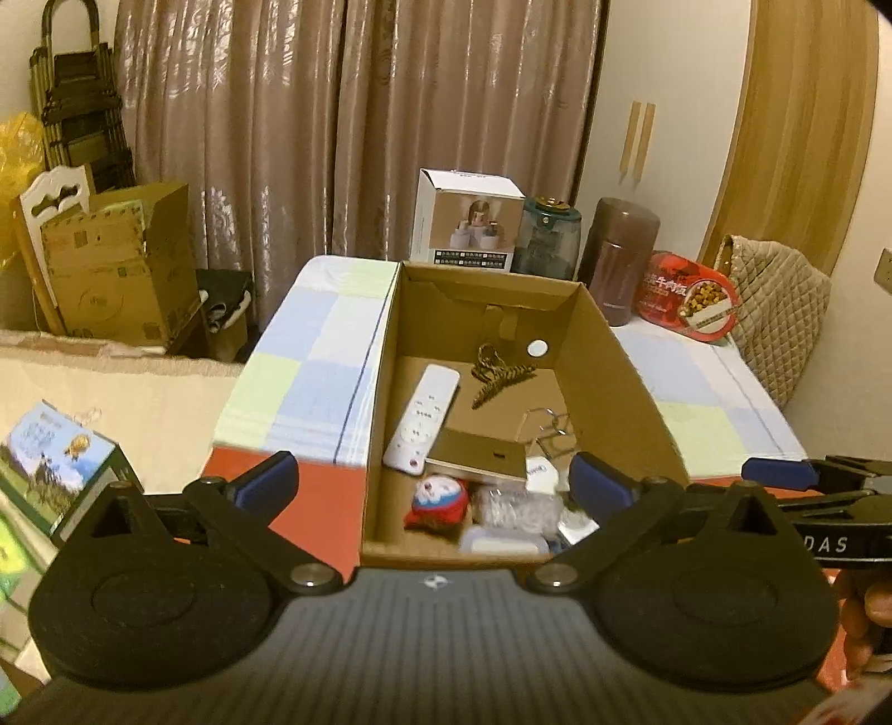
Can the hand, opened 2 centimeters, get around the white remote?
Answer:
no
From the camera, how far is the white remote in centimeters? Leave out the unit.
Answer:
41.7
